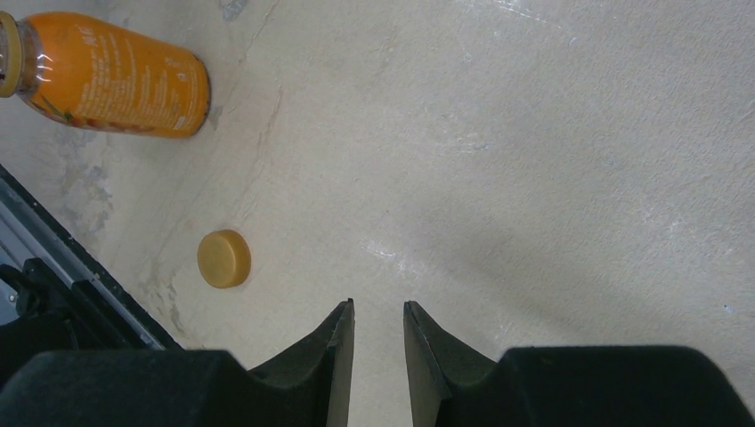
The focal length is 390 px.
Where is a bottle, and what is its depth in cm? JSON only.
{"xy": [109, 80], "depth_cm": 20.7}
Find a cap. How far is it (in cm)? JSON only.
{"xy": [223, 255], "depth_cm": 25.9}
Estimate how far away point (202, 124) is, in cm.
27.4
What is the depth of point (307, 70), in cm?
23.0
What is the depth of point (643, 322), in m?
0.163
